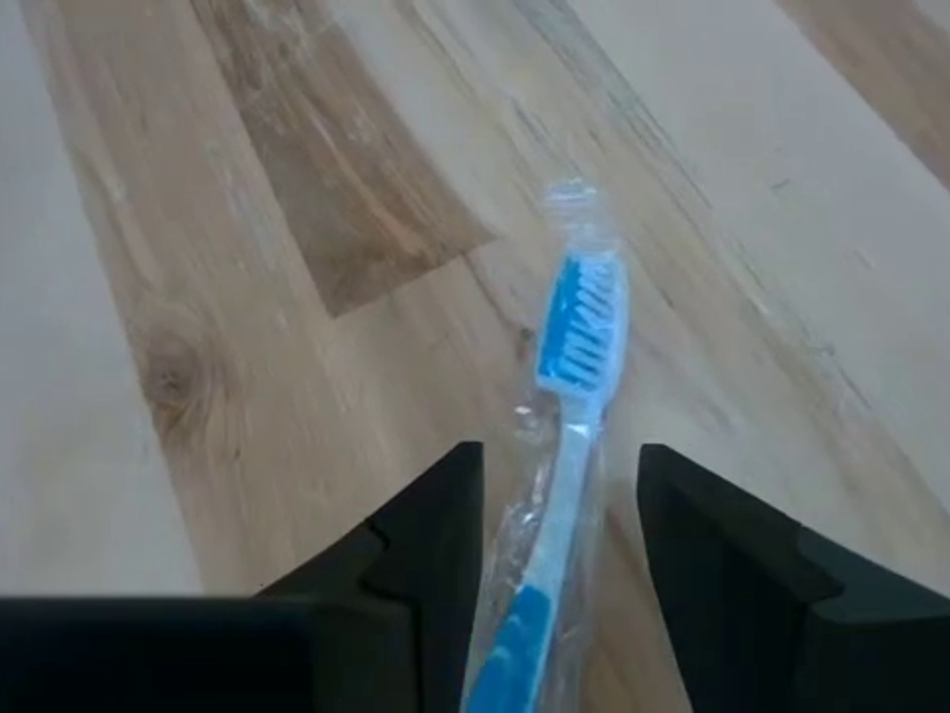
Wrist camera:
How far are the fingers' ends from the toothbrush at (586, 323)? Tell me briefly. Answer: The gap from the gripper tips to the toothbrush at (586, 323) is around 3.4 cm.
